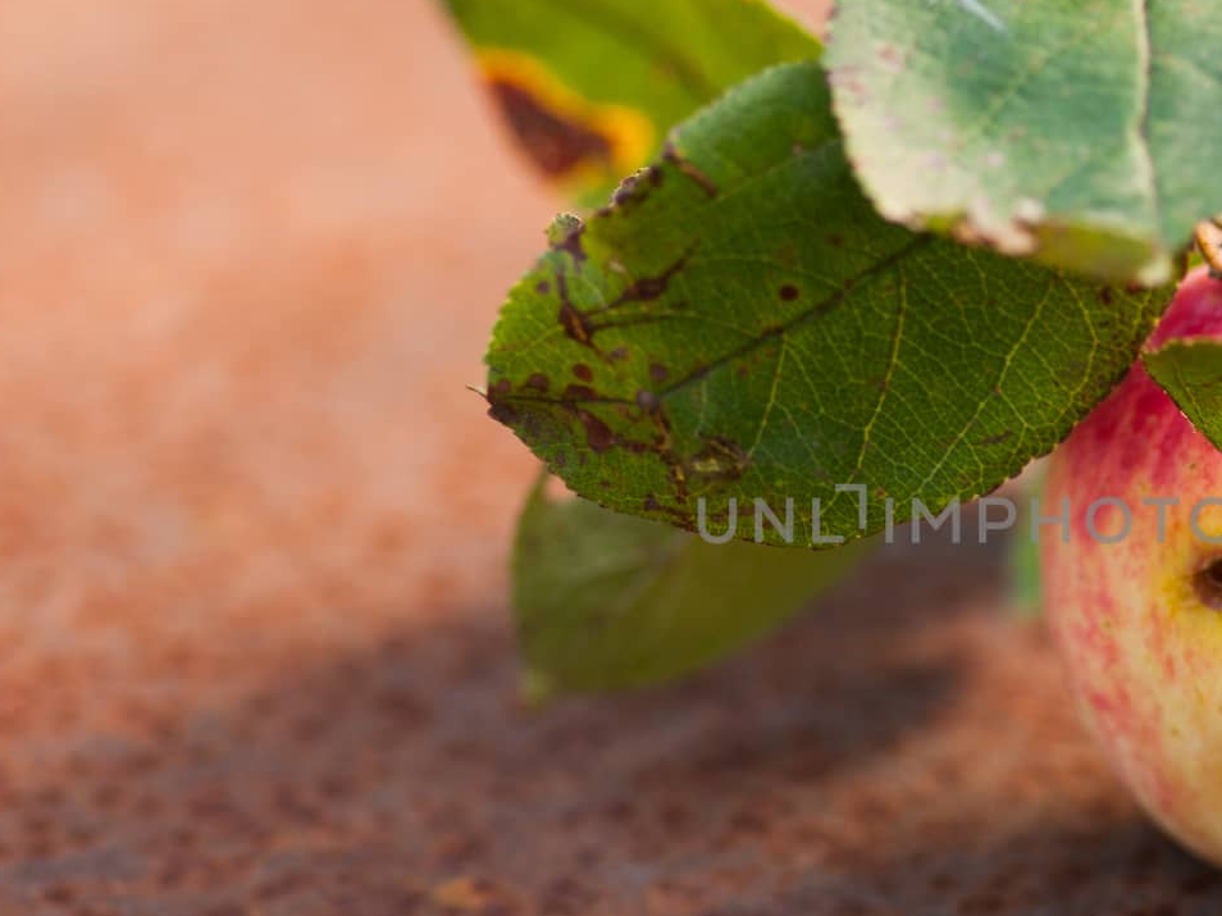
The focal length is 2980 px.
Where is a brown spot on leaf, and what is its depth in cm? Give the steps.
Pixel: (547, 132)
Edges: (488, 83), (607, 165)
Span in pixels = √((607 - 488)² + (165 - 83)²) = 145 px
Actual span ≈ 1.6 cm
Depth = focal length × actual span / span in pixels = 2980 × 1.6 / 145 = 32.9 cm
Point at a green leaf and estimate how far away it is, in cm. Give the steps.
Pixel: (789, 340)
Edges: (501, 322), (1134, 358)
Span in pixels = √((1134 - 501)² + (358 - 322)²) = 634 px
Actual span ≈ 5.3 cm
Depth = focal length × actual span / span in pixels = 2980 × 5.3 / 634 = 24.9 cm
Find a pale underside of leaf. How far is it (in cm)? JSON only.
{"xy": [1109, 71], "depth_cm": 23.2}
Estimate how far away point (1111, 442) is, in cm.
26.7
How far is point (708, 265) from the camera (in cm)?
24.5
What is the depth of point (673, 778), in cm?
32.0
